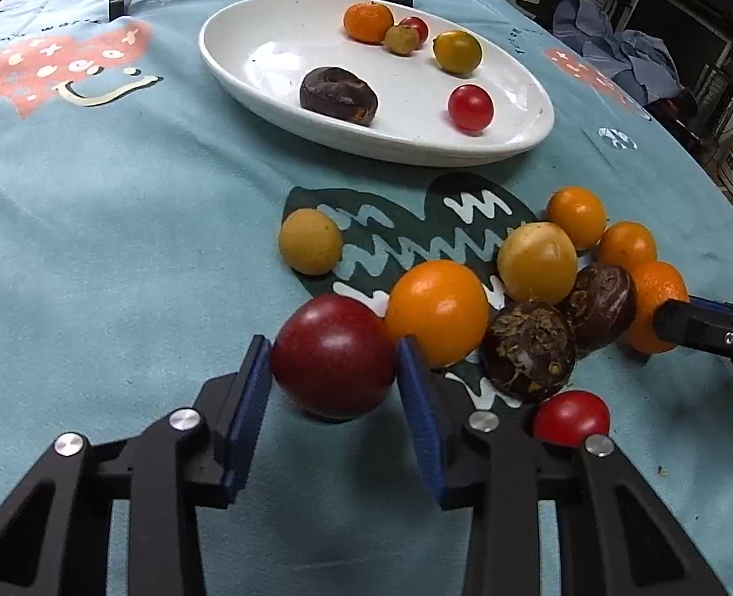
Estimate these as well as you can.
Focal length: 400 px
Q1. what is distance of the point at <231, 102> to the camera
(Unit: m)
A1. 0.211m or so.

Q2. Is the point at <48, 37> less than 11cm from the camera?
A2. nope

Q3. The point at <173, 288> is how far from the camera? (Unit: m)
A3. It's about 0.141m away.

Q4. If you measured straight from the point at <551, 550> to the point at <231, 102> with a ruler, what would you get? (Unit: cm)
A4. Roughly 28.0cm in a straight line.

